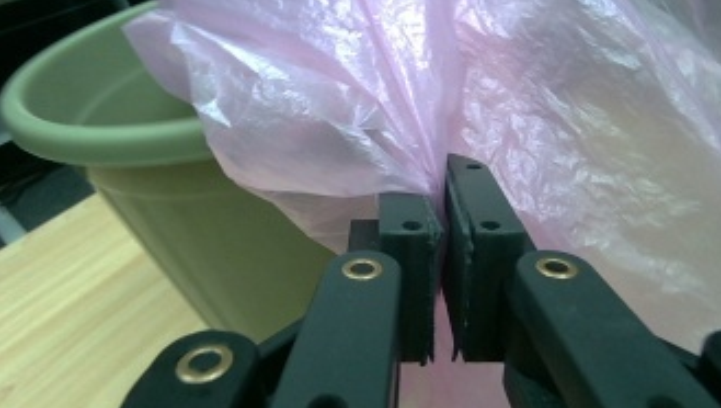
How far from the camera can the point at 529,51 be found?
0.13 meters

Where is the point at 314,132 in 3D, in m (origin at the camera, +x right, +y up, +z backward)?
(-0.009, 0.015, -0.099)

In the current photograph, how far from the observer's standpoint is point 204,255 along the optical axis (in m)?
0.19

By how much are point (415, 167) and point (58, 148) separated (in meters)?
0.12

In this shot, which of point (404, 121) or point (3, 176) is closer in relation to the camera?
point (404, 121)

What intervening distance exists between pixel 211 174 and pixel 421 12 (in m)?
0.09

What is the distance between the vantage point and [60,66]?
23.2 cm

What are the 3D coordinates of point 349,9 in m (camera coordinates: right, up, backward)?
(-0.002, 0.047, -0.113)

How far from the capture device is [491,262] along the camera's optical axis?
0.08 m

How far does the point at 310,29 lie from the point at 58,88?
0.17 m

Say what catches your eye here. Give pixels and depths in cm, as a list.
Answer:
- pink bag (608, 112): 12.6 cm
- green bucket (147, 200): 17.3 cm

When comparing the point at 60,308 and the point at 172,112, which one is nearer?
the point at 172,112

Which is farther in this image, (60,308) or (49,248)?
(49,248)

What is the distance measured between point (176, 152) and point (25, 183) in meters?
2.21

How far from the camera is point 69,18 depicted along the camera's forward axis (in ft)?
5.89

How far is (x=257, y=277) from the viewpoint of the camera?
0.20 meters

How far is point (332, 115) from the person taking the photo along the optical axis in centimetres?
10.0

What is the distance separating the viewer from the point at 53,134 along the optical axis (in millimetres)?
155
